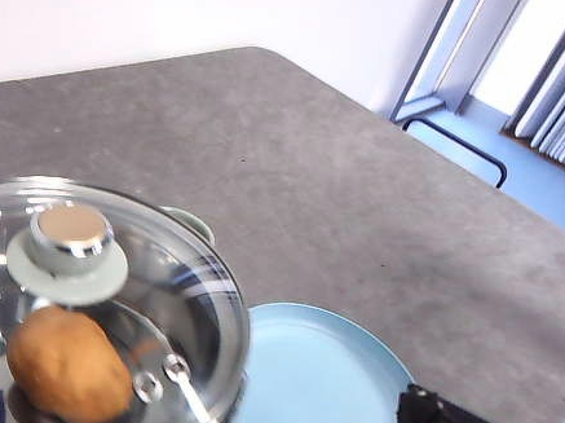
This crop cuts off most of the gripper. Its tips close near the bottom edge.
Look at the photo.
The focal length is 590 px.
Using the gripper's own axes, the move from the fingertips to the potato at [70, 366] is 9 cm to the left, 11 cm down and 23 cm forward.
